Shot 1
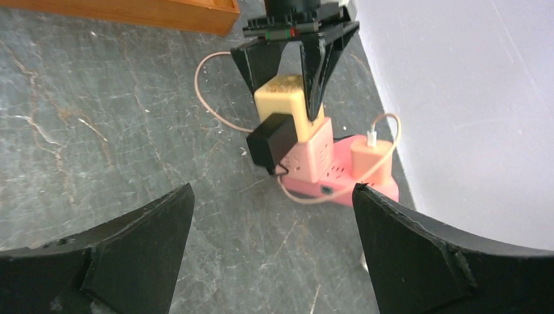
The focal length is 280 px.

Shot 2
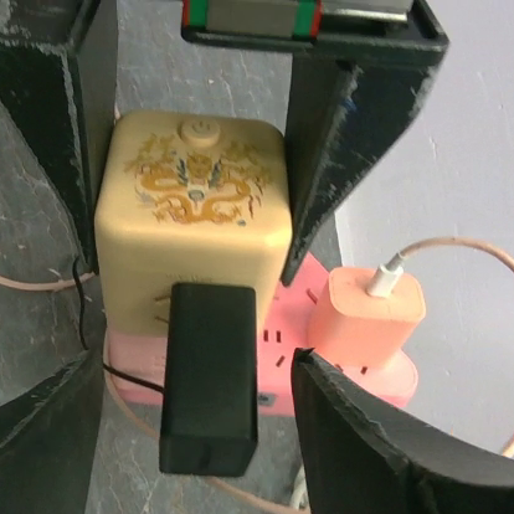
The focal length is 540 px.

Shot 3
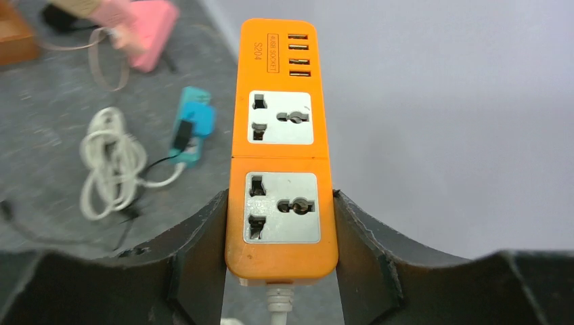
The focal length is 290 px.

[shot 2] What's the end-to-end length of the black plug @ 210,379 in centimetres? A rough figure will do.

close to 5cm

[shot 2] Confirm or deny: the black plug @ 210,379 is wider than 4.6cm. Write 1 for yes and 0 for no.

0

